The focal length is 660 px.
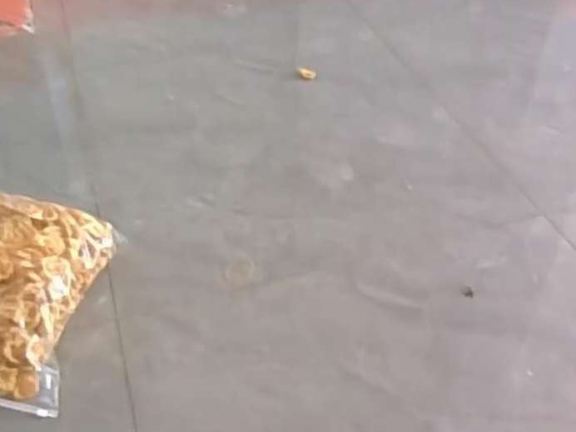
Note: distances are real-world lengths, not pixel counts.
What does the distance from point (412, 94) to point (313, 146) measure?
11.49 inches

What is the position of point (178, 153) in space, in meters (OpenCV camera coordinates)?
(-0.231, -0.134, 1.414)

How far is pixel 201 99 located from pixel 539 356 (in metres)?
0.929

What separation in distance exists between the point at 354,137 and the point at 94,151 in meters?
0.559

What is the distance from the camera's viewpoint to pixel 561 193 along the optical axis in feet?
4.282

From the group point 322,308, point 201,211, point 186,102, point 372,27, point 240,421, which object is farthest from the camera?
point 372,27

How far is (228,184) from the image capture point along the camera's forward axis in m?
1.321

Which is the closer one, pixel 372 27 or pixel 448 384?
pixel 448 384

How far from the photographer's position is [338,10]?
1.857m

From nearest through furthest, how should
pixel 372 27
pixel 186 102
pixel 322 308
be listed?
1. pixel 322 308
2. pixel 186 102
3. pixel 372 27

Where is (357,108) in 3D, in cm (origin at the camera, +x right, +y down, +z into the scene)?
(16.0, -24.5, 150.1)

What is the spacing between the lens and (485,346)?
3.404 ft

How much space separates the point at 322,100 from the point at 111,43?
2.075 ft

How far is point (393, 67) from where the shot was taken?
5.281ft

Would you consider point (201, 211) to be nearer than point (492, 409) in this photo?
No

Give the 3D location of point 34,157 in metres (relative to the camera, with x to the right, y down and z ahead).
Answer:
(-0.526, -0.123, 1.395)

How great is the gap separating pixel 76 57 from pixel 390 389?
3.997ft

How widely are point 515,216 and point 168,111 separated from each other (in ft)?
2.619

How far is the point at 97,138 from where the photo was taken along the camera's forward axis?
4.812ft

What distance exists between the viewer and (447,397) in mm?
978

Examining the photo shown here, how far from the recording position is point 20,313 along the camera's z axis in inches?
37.47

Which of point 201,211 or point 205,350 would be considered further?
point 201,211

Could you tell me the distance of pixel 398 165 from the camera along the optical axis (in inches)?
53.28
